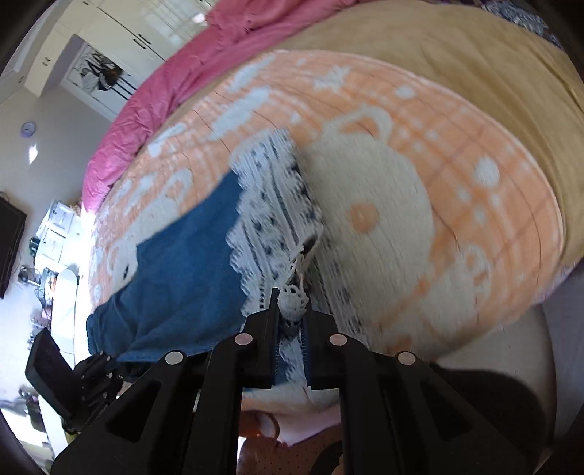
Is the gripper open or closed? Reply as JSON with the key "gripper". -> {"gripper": "closed"}
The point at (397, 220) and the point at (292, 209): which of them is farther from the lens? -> point at (292, 209)
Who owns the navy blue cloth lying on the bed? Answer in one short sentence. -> I can't tell from the photo who owns the navy blue cloth.
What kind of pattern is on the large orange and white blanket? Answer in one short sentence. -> It has a checked pattern in orange and white with big rounded pale shapes on it.
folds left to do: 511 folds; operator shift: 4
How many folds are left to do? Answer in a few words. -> 511 folds
